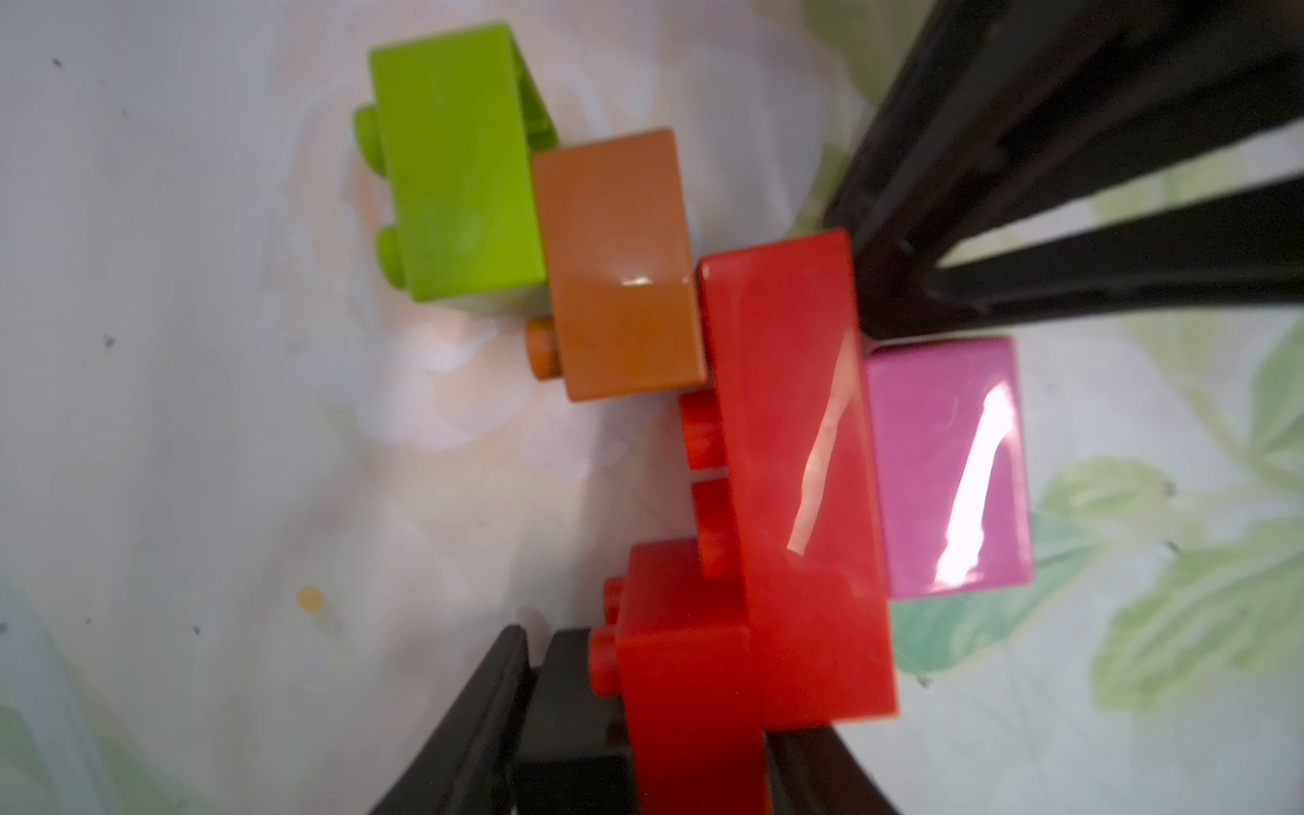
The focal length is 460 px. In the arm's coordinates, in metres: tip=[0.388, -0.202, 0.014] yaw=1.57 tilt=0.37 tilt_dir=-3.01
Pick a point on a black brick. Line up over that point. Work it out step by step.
Black brick: at (565, 714)
Where the gripper would land: (638, 653)
Error right in the picture ≈ -0.011 m
Error up in the picture ≈ 0.001 m
Picture right, in the arm's axes = (cos(yaw), sin(yaw)) = (cos(1.57), sin(1.57)) = (0.001, 1.000)
Picture up, in the arm's axes = (-sin(yaw), cos(yaw)) = (-1.000, 0.001)
Move = error right * picture right + error up * picture up = -0.011 * (0.001, 1.000) + 0.001 * (-1.000, 0.001) = (-0.001, -0.011) m
Goal = tip + move = (0.388, -0.202) + (-0.001, -0.011) = (0.387, -0.213) m
Length of the move = sqrt((-0.001)^2 + (-0.011)^2) = 0.011 m
Already lined up (within 0.02 m)? 0.011 < 0.02, so yes
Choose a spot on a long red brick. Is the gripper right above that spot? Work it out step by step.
Long red brick: at (798, 565)
Where the gripper would land: (638, 653)
Error right in the picture ≈ 0.025 m
Error up in the picture ≈ 0.030 m
Picture right, in the arm's axes = (cos(yaw), sin(yaw)) = (cos(1.57), sin(1.57)) = (0.001, 1.000)
Picture up, in the arm's axes = (-sin(yaw), cos(yaw)) = (-1.000, 0.001)
Move = error right * picture right + error up * picture up = 0.025 * (0.001, 1.000) + 0.030 * (-1.000, 0.001) = (-0.030, 0.025) m
Goal = tip + move = (0.388, -0.202) + (-0.030, 0.025) = (0.358, -0.177) m
Length of the move = sqrt((-0.030)^2 + 0.025^2) = 0.039 m
Lined up (within 0.02 m)? 0.039 >= 0.02, so no
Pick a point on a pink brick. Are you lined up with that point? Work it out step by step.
Pink brick: at (946, 466)
Where the gripper would land: (638, 653)
Error right in the picture ≈ 0.047 m
Error up in the picture ≈ 0.043 m
Picture right, in the arm's axes = (cos(yaw), sin(yaw)) = (cos(1.57), sin(1.57)) = (0.001, 1.000)
Picture up, in the arm's axes = (-sin(yaw), cos(yaw)) = (-1.000, 0.001)
Move = error right * picture right + error up * picture up = 0.047 * (0.001, 1.000) + 0.043 * (-1.000, 0.001) = (-0.043, 0.047) m
Goal = tip + move = (0.388, -0.202) + (-0.043, 0.047) = (0.345, -0.155) m
Length of the move = sqrt((-0.043)^2 + 0.047^2) = 0.064 m
Lined up (within 0.02 m)? 0.064 >= 0.02, so no
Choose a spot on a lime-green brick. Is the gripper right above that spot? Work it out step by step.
Lime-green brick: at (460, 164)
Where the gripper would land: (638, 653)
Error right in the picture ≈ -0.025 m
Error up in the picture ≈ 0.085 m
Picture right, in the arm's axes = (cos(yaw), sin(yaw)) = (cos(1.57), sin(1.57)) = (0.001, 1.000)
Picture up, in the arm's axes = (-sin(yaw), cos(yaw)) = (-1.000, 0.001)
Move = error right * picture right + error up * picture up = -0.025 * (0.001, 1.000) + 0.085 * (-1.000, 0.001) = (-0.085, -0.025) m
Goal = tip + move = (0.388, -0.202) + (-0.085, -0.025) = (0.303, -0.227) m
Length of the move = sqrt((-0.085)^2 + (-0.025)^2) = 0.089 m
Lined up (within 0.02 m)? 0.089 >= 0.02, so no
